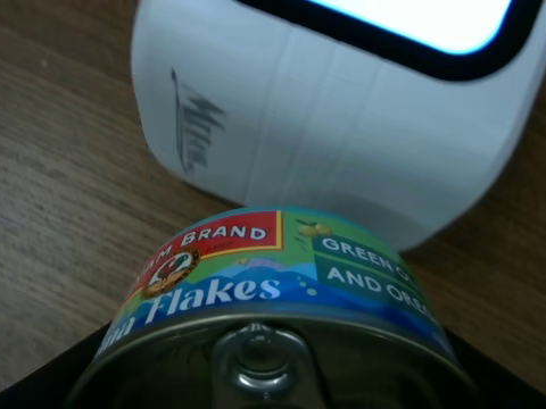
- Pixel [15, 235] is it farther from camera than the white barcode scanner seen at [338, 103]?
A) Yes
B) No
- A)
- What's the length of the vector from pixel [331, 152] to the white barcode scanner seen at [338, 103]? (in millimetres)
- 13 millimetres
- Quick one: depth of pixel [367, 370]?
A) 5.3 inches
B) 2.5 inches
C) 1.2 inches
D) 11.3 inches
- B)
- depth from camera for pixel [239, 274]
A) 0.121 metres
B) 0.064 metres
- B)
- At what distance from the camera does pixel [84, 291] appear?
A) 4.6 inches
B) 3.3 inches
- A)
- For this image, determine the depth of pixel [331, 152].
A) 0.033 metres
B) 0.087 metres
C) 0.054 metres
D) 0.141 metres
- B)
